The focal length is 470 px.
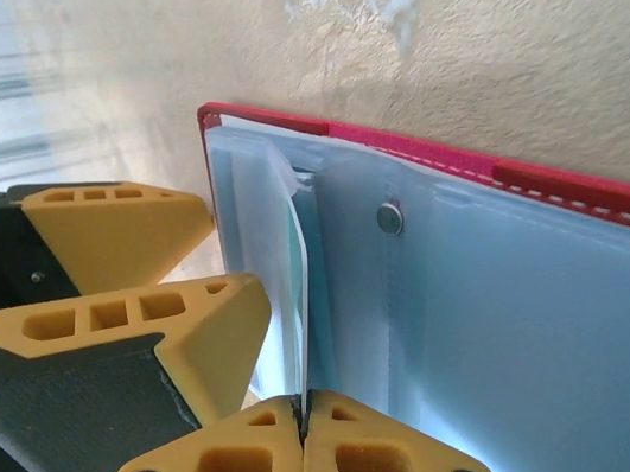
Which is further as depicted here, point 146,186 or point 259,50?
point 146,186

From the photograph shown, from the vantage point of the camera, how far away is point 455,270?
8.5 cm

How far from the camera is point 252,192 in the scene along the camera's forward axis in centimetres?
13.3

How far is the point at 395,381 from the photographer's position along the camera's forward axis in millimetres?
108

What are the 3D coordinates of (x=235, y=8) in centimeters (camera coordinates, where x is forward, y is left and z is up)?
(12.4, 2.1, 6.0)

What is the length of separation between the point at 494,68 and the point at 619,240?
31 mm

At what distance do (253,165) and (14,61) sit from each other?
1.790 feet

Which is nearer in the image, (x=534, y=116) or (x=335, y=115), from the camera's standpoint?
(x=534, y=116)

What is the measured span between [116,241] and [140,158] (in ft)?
0.269

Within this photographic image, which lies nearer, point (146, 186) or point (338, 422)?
point (338, 422)

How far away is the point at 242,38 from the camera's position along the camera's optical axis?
12.6 centimetres

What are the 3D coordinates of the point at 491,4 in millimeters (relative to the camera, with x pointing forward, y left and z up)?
(69, -26, 34)

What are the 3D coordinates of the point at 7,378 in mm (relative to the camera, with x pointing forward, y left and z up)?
(82, 56, -26)

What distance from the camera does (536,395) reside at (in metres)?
0.078

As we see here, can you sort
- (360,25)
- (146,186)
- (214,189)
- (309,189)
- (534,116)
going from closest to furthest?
(534,116)
(360,25)
(309,189)
(214,189)
(146,186)

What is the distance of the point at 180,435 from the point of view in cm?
10.3

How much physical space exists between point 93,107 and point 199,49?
0.176m

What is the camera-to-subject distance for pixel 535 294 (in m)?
0.073

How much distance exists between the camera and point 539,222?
0.070m

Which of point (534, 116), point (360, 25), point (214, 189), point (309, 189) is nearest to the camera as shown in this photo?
point (534, 116)

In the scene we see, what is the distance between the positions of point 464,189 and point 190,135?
12.4 centimetres

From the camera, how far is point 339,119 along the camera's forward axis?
104 mm

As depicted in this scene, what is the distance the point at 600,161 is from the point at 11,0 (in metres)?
0.521
